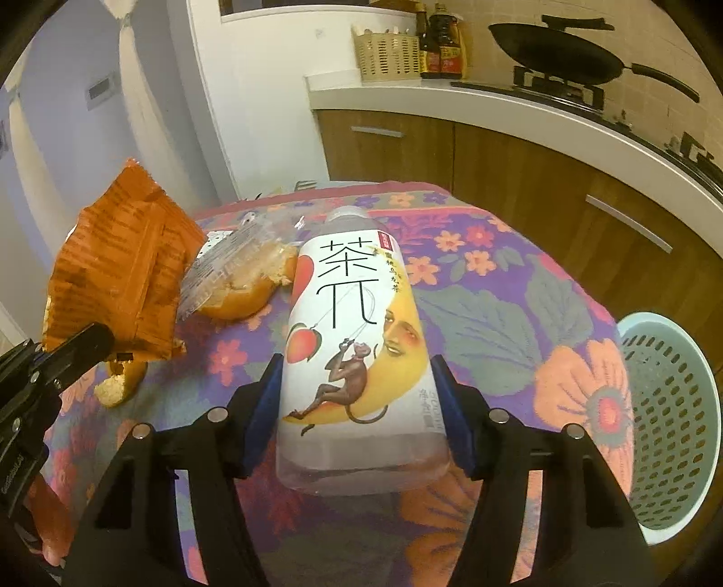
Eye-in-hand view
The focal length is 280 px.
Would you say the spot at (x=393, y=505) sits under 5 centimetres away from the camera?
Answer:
No
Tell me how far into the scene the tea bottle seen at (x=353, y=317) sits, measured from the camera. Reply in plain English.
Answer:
I'd estimate 10.9 centimetres.
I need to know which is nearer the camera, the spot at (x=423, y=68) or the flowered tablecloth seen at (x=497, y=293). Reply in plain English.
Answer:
The flowered tablecloth seen at (x=497, y=293) is closer.
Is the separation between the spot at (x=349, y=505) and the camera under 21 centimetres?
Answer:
Yes
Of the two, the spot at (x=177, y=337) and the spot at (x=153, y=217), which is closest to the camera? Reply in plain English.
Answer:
The spot at (x=153, y=217), by the look of it.
